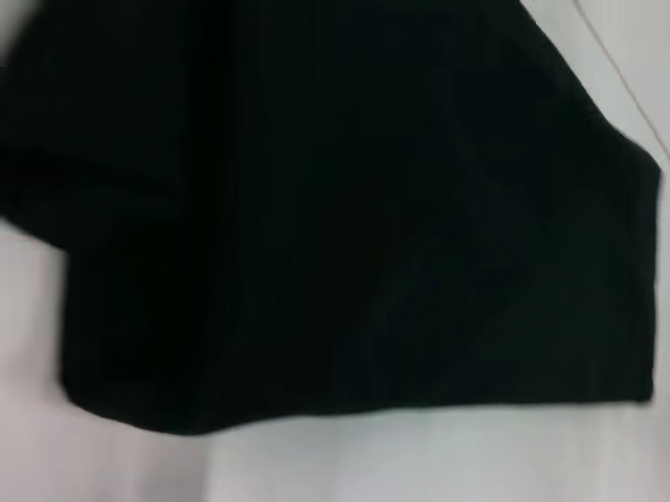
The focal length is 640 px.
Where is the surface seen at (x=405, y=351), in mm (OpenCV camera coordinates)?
(35, 44, 285)

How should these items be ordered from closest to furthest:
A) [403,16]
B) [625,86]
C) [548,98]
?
[403,16], [548,98], [625,86]

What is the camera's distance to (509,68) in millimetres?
391

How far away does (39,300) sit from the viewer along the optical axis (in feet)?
0.522

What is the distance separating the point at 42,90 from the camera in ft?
0.503

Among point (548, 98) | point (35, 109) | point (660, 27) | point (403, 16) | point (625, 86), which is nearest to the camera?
point (35, 109)

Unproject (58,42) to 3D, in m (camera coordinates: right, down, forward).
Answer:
(-0.066, -0.052, 0.157)

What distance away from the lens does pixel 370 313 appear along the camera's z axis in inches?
10.18

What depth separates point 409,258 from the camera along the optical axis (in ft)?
0.939

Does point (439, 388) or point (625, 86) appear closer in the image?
point (439, 388)

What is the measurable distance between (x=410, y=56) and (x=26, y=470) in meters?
0.233

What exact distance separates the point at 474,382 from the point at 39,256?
0.801 feet

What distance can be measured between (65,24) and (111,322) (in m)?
0.076

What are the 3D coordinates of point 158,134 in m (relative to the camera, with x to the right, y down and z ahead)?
(-0.047, -0.034, 0.179)

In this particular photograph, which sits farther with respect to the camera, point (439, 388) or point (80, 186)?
point (439, 388)

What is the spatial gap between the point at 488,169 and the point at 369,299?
0.461 ft

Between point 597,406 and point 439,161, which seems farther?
point 597,406

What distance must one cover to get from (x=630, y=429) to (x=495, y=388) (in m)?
0.314

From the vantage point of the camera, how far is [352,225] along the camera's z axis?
256 millimetres

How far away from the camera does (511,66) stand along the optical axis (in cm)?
39.4

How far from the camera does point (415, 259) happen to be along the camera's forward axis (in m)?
0.291

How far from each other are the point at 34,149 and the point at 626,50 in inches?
25.58

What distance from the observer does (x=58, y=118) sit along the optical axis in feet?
0.511
